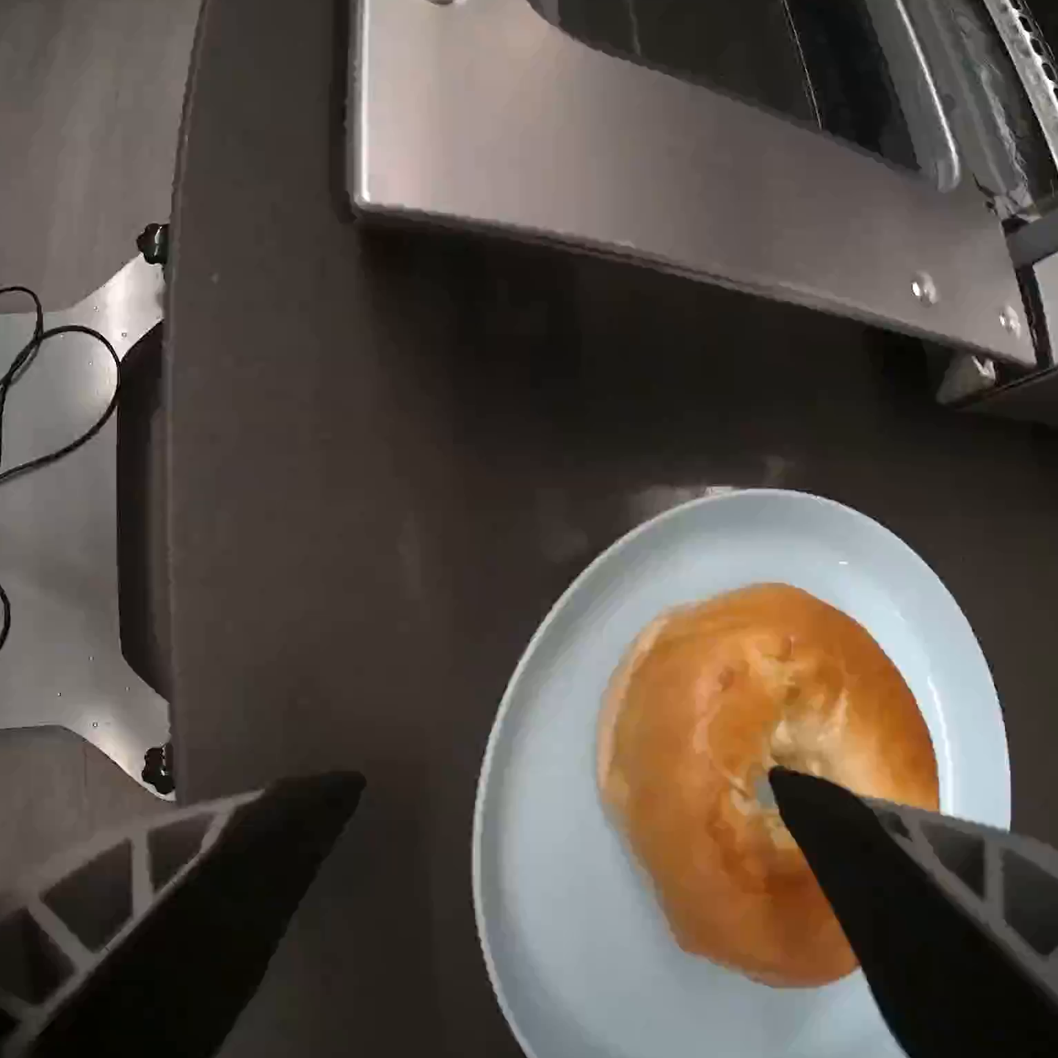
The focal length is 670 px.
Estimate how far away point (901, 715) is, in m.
0.170
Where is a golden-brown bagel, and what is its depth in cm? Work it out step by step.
Pixel: (749, 680)
Opposite edges: (675, 937), (841, 612)
Size in pixels = √((841 - 675)² + (937 - 612)²) = 365 px
Physical size ≈ 9.0 cm
Distance = focal length · physical size / size in pixels = 670 · 9.0 / 365 = 16.5 cm
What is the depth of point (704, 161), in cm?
12.4
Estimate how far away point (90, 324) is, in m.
0.820
